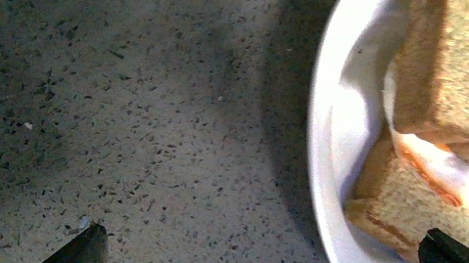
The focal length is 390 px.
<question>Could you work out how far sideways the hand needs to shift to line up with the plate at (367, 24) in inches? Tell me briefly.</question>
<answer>That's 2.5 in to the right.</answer>
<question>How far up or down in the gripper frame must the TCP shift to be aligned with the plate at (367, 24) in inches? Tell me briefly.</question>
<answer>Offset is 1.1 in up.</answer>
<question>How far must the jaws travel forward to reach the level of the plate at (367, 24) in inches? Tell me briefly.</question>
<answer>5.0 in from the fingertips.</answer>
